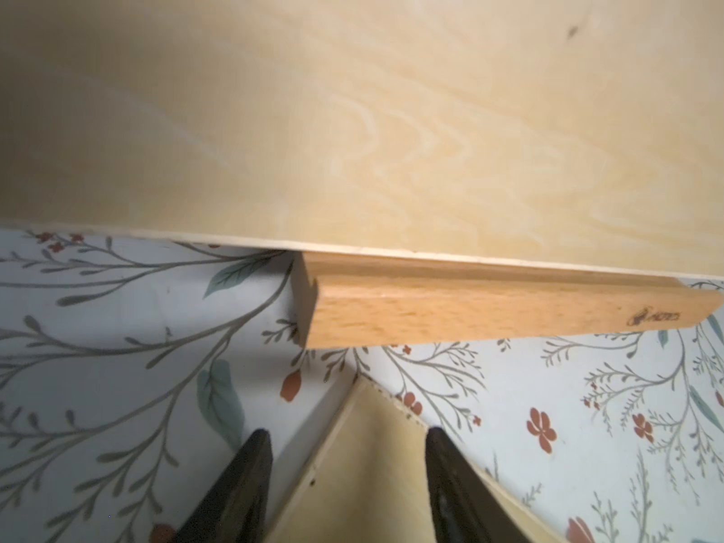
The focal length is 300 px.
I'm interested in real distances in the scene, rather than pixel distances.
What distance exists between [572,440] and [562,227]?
11.1 centimetres

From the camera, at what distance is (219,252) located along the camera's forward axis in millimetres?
124

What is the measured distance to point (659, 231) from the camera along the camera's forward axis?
11.4 centimetres

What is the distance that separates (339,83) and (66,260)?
111 millimetres

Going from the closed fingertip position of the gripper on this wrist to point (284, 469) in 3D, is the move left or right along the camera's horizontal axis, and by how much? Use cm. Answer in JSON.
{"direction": "left", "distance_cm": 2.1}

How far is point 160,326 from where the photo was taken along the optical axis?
10.3cm

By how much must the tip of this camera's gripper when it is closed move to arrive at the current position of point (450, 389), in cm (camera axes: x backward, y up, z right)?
(-4.2, 0.2, 4.3)

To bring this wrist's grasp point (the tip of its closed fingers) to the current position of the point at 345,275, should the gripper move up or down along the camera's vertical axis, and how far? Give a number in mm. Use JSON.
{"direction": "up", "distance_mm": 49}

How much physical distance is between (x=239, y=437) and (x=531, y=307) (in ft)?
0.345

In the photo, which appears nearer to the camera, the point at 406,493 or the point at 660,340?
the point at 406,493

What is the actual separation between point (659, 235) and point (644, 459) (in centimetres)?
11.9

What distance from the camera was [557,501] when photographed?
0.133 m

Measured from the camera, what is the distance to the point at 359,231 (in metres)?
0.072

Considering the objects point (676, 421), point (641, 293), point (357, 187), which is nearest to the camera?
point (357, 187)

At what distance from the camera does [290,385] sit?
111 mm

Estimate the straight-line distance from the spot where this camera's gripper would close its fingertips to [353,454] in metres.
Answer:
0.017

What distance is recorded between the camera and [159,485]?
85mm

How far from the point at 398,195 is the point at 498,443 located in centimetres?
11.7

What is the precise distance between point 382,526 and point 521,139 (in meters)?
0.118

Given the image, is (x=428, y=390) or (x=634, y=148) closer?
(x=634, y=148)

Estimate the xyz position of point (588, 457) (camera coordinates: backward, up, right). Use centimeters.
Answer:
(-15.0, -8.2, 10.6)

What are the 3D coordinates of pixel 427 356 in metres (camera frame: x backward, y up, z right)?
(-0.140, -0.036, 0.029)

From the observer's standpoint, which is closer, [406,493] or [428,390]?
[406,493]

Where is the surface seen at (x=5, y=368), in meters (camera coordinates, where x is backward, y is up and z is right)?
(-0.082, -0.026, -0.103)

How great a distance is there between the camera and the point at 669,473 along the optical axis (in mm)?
165

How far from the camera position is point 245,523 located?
0.251ft

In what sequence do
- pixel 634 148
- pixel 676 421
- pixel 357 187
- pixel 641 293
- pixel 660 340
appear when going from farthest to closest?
pixel 660 340, pixel 676 421, pixel 641 293, pixel 634 148, pixel 357 187
